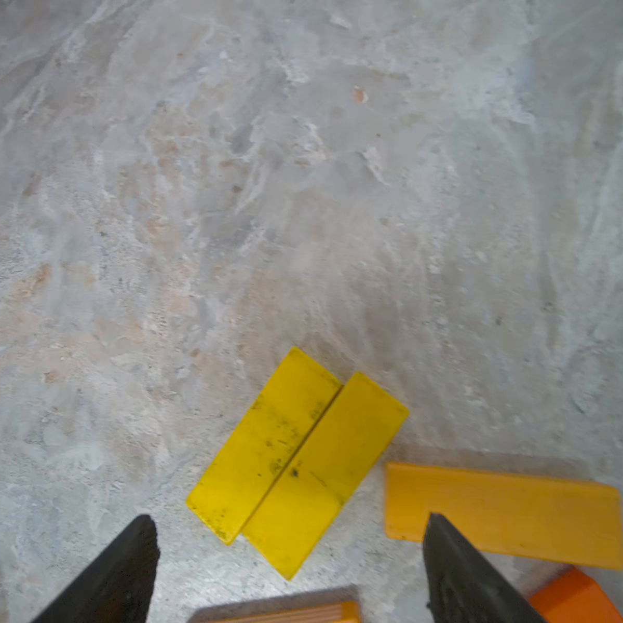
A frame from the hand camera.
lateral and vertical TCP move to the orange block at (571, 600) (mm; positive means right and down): [119, 70]
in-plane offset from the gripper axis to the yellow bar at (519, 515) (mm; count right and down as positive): [97, 42]
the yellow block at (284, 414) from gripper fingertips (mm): 76
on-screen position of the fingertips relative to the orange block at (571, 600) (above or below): above
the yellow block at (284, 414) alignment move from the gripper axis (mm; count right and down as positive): [-1, 23]
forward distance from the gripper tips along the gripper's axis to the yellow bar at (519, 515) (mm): 36
